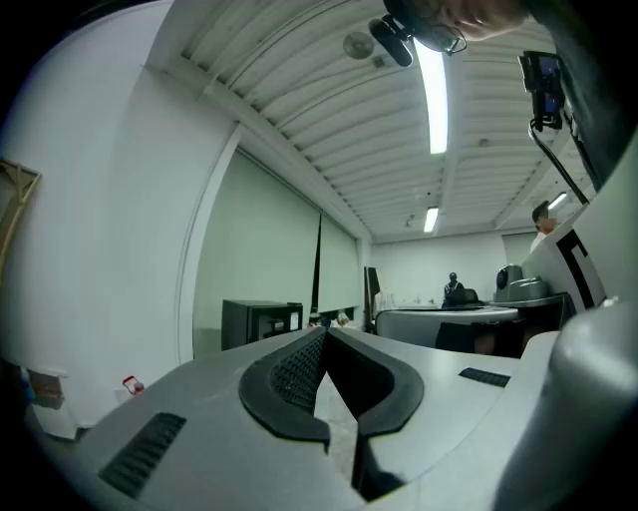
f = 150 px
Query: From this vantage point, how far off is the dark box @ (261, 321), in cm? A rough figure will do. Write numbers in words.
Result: Seventy-seven centimetres
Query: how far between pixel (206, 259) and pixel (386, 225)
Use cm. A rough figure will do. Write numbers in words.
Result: Four hundred twenty-six centimetres
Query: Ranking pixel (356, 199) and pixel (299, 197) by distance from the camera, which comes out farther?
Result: Pixel (356, 199)
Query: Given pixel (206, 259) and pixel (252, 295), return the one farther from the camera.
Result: Pixel (252, 295)
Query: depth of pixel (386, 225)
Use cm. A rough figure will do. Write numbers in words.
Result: Four hundred fifteen centimetres
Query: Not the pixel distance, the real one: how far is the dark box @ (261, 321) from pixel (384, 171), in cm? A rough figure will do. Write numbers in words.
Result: Two hundred sixty-eight centimetres
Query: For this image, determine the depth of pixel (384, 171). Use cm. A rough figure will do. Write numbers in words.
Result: Two hundred twenty-two centimetres
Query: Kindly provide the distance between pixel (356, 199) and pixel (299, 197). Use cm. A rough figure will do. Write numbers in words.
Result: One hundred thirty centimetres
